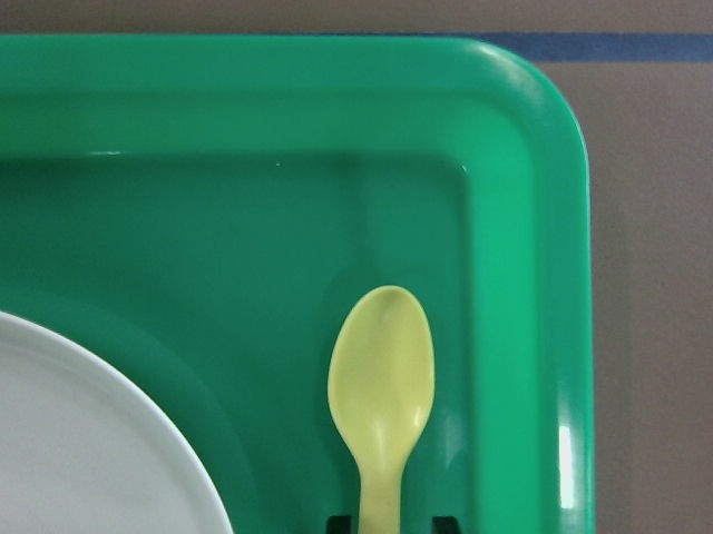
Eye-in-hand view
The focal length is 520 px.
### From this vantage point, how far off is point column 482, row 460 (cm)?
About 16.8 centimeters.

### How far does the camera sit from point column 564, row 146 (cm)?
About 14.2 centimeters.

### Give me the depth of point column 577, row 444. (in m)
About 0.143 meters.

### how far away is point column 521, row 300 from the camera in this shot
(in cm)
About 15.2 centimeters.

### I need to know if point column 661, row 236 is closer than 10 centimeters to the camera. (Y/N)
N.

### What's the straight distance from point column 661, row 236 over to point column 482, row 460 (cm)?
About 9.8 centimeters.

